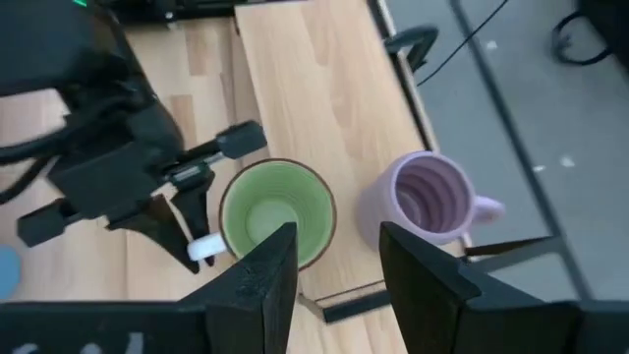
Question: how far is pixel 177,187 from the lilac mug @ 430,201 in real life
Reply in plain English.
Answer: About 24 centimetres.

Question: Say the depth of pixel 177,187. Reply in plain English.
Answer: Close to 24 centimetres.

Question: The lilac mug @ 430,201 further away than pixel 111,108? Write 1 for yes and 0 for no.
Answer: 1

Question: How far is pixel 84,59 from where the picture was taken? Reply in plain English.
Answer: Around 15 centimetres.

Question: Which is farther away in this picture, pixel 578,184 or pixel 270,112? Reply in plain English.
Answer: Pixel 578,184 is farther.

